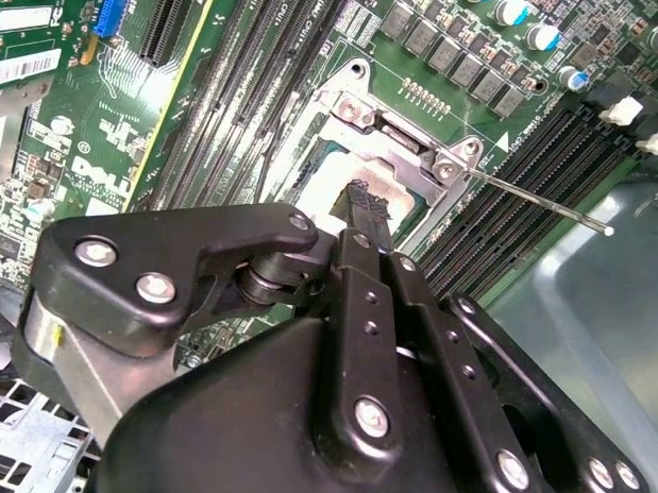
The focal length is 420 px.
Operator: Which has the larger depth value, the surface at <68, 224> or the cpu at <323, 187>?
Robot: The cpu at <323, 187> is the farther one.
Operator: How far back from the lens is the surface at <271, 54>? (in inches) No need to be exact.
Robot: I'd estimate 6 inches.
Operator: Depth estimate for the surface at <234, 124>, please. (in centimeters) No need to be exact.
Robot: About 17 centimeters from the camera.
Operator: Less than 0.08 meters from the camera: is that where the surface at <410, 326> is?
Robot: no
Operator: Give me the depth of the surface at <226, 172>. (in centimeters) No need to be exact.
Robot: About 18 centimeters.
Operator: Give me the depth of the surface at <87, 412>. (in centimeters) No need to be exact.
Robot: It's 7 centimeters away.
